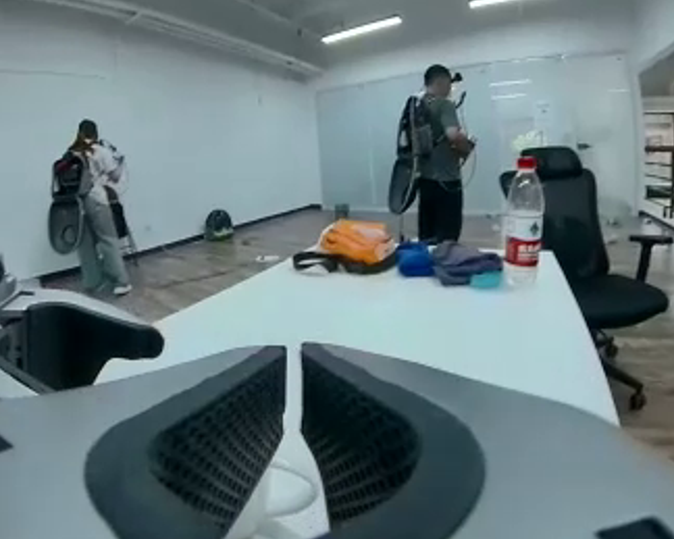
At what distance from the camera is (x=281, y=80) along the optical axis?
4957 mm

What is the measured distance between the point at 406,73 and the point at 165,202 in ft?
14.658

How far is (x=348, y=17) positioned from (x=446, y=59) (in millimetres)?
1940

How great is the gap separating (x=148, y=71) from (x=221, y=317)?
4045 millimetres

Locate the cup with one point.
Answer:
(271, 496)

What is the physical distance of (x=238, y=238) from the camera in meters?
4.262

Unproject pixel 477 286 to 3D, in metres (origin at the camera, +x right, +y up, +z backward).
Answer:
(0.256, -0.037, -0.575)

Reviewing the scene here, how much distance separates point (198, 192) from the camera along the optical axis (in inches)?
156.87

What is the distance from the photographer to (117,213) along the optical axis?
287.6 cm

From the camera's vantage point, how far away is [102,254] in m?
2.260

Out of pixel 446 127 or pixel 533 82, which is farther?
pixel 533 82

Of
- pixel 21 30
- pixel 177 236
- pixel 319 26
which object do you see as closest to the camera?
pixel 21 30

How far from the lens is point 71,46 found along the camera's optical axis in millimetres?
2076

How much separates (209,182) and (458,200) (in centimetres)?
336.0

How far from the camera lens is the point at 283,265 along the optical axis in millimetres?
766

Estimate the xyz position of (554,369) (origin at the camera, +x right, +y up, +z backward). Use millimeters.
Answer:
(258, -128, -354)

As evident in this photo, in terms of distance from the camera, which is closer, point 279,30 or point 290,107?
point 279,30

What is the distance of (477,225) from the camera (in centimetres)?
445.8
